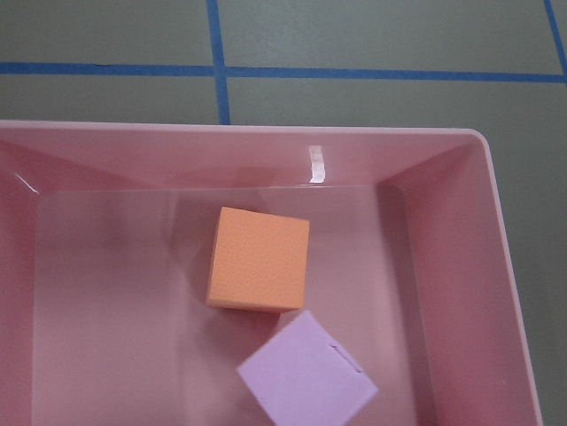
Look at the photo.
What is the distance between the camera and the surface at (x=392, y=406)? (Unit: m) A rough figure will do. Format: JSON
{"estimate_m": 0.33}
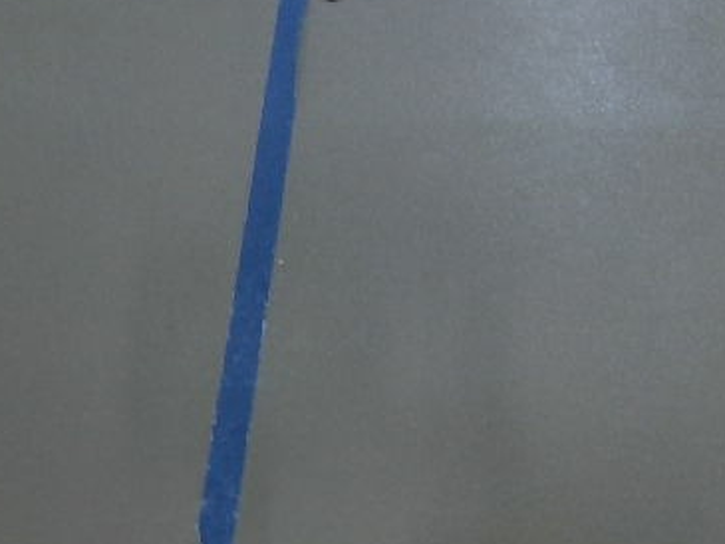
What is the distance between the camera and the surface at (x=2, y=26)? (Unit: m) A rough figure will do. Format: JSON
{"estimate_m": 0.30}
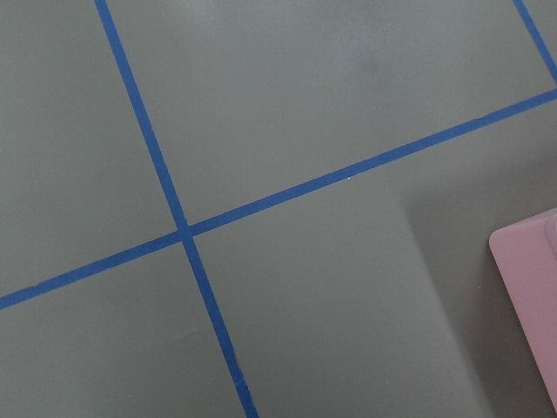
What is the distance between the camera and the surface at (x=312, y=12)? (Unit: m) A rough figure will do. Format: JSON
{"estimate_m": 0.40}
